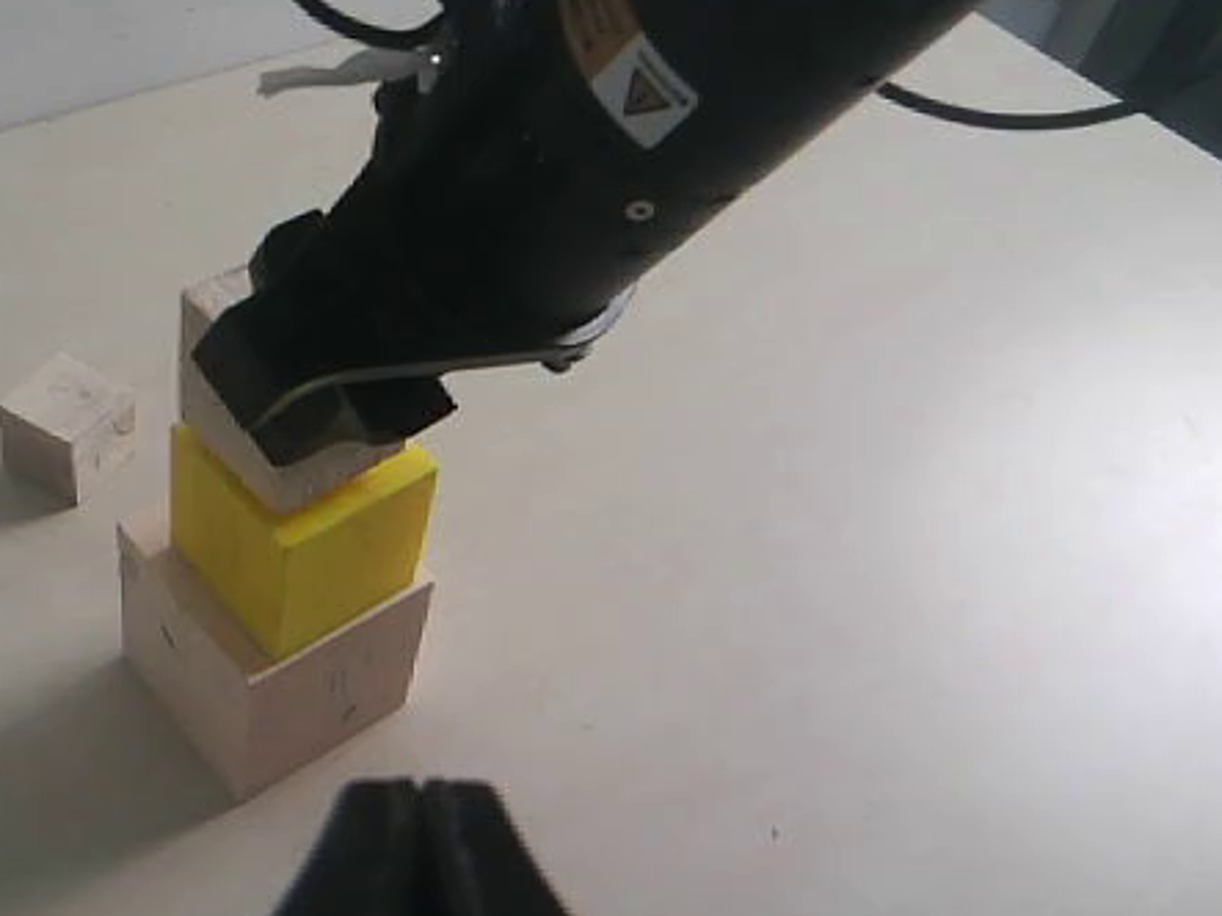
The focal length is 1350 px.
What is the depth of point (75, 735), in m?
0.499
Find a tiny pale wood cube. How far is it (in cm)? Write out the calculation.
Pixel: (67, 423)
Edges: (19, 478), (107, 379)
Size in the image = √((107 − 19)² + (478 − 379)²) = 132 px
True size ≈ 5.6 cm
Distance = focal length × true size ÷ size in the image = 1350 × 5.6 ÷ 132 = 57.3 cm
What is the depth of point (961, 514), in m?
0.634
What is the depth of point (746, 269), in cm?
73.9
